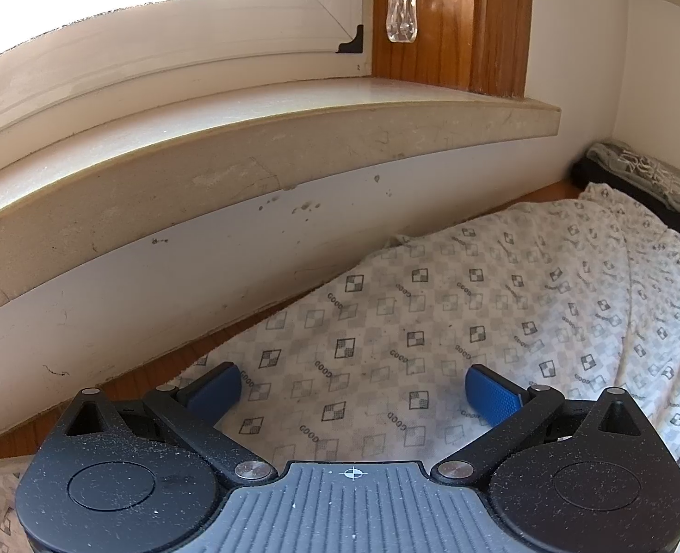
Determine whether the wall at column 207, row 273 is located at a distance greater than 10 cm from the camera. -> Yes
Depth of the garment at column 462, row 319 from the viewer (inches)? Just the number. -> 6.7
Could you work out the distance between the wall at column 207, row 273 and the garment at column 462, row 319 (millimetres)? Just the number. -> 130
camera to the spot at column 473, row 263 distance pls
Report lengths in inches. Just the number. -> 7.7
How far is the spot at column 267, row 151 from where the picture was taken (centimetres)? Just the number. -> 11.2
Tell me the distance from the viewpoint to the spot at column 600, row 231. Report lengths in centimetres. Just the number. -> 23.5
